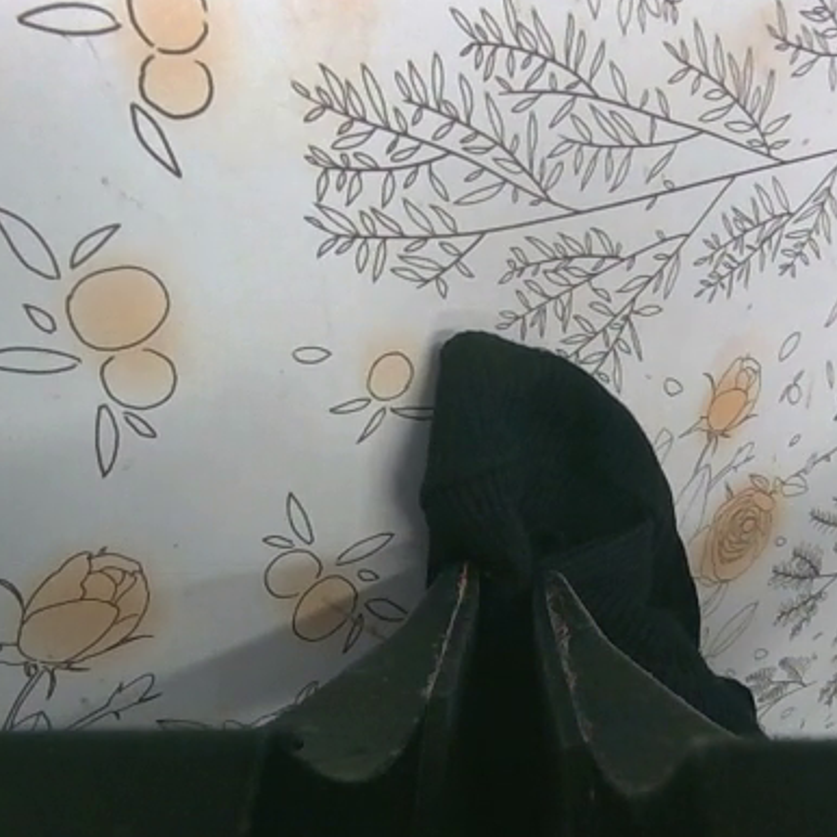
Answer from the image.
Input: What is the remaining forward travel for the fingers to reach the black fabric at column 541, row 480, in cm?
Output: That'd be 1.6 cm.
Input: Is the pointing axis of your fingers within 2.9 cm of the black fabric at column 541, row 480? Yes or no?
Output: Yes.
